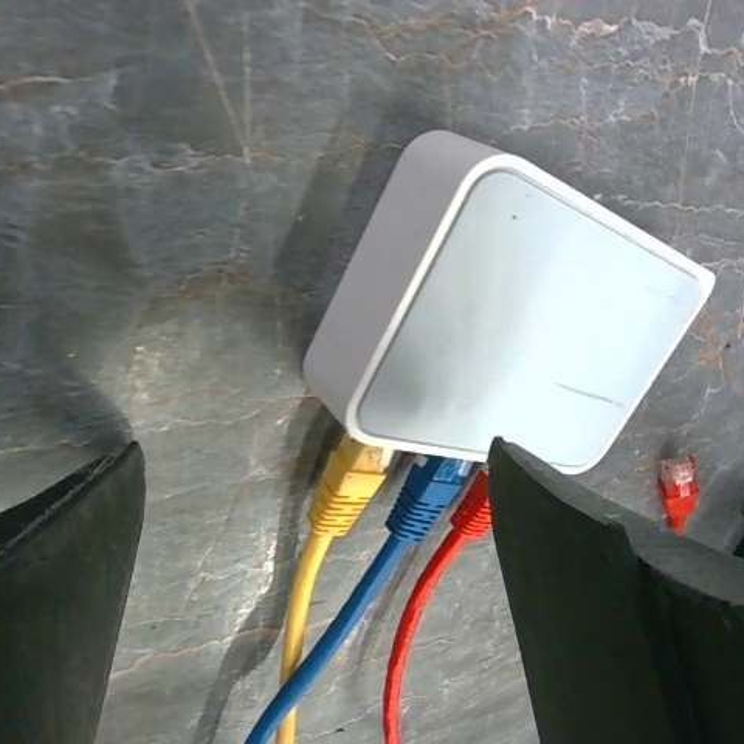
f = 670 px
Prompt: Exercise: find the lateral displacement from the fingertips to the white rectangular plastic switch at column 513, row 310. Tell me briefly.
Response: 0.045 m to the right.

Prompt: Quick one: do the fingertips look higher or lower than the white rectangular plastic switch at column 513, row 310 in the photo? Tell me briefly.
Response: In the photo, the fingertips appear lower than the white rectangular plastic switch at column 513, row 310.

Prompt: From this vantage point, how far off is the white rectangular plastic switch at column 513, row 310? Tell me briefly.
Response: It's 0.154 m away.

